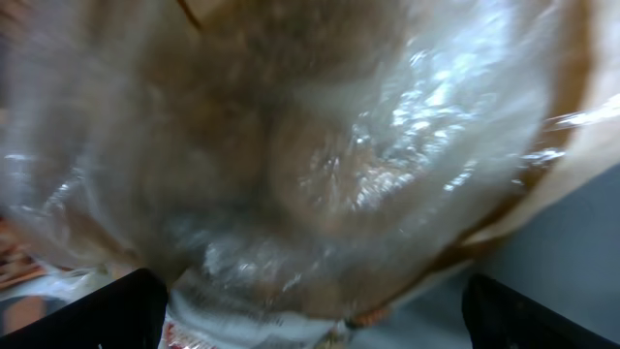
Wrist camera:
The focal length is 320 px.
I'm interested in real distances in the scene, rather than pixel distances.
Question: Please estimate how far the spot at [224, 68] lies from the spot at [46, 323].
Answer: roughly 7.5cm

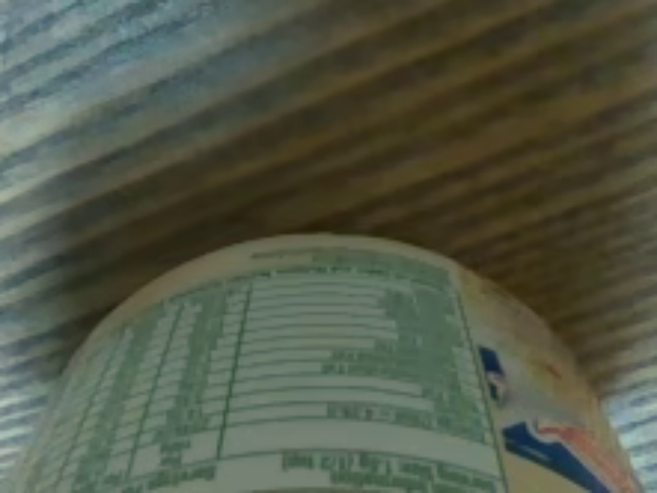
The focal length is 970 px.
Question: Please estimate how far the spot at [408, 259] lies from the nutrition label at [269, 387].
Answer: roughly 3.2cm

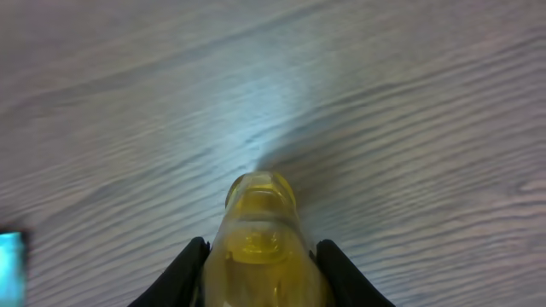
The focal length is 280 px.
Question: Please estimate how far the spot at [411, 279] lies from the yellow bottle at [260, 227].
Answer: roughly 23.2cm

